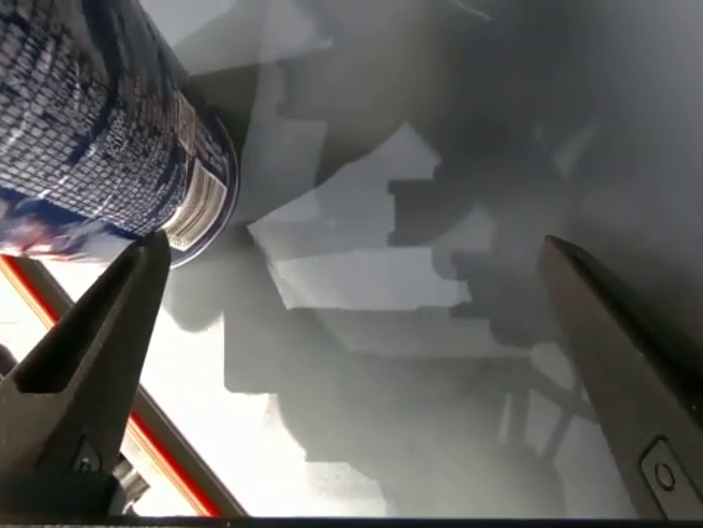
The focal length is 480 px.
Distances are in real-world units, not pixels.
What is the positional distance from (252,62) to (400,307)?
112mm

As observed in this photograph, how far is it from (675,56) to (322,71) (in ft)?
0.438

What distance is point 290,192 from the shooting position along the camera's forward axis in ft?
0.594

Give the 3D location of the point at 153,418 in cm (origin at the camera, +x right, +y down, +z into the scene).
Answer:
(-7.2, 5.6, 17.0)

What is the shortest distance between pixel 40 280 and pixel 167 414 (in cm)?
6.6

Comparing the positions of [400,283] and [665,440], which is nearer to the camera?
[665,440]

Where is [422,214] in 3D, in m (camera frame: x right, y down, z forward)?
(0.026, -0.018, 0.180)

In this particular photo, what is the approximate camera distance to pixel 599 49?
18.6cm

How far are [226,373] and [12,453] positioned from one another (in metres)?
0.115

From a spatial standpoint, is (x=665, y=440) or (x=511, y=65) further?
(x=511, y=65)

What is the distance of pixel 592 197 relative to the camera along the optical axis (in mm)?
180

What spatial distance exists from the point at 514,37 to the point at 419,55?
0.121 ft

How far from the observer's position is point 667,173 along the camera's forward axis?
0.182 metres

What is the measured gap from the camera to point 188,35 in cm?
18.8

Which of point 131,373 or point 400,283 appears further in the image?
point 400,283

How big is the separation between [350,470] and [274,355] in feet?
0.163

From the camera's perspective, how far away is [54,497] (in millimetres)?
58

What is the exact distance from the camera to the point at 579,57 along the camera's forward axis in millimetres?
186

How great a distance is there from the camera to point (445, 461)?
0.175 m

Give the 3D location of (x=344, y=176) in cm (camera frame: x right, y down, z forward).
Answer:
(-0.3, -3.3, 18.2)

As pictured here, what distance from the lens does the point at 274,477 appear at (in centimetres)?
17.3
